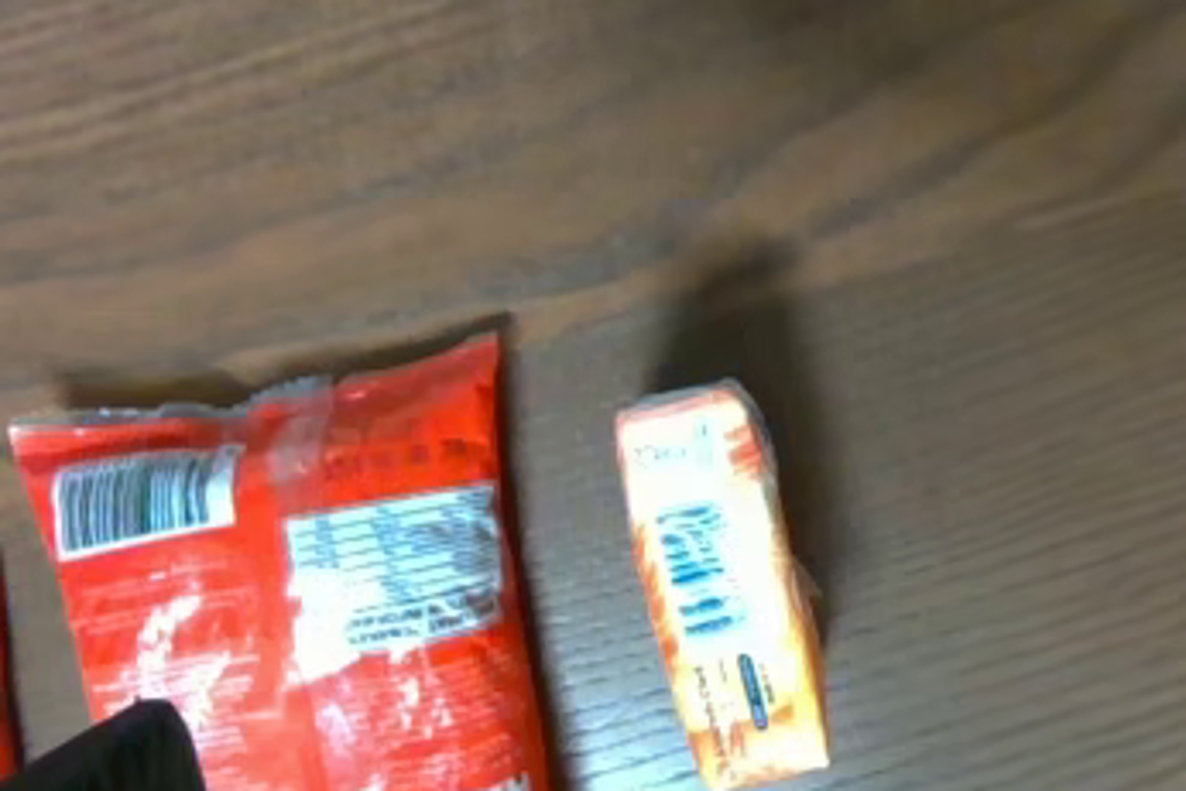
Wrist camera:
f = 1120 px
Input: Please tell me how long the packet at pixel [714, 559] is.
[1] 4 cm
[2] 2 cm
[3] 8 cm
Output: [3]
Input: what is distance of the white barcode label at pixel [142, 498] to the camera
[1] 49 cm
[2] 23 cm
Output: [2]
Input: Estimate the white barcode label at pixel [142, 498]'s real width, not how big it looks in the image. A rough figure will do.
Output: 2 cm.
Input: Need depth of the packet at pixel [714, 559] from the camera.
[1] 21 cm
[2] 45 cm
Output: [1]
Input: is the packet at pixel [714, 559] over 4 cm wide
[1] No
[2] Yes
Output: [1]
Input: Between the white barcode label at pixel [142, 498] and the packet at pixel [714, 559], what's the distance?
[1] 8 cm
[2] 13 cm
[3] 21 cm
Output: [2]
